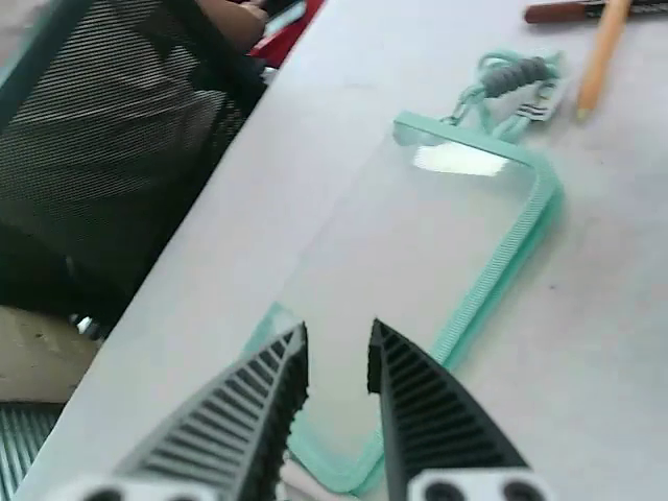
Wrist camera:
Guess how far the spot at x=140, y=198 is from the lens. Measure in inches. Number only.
28.1
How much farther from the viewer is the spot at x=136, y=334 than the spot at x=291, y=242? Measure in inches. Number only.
3.3
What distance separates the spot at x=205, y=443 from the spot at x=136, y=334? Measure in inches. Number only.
16.0
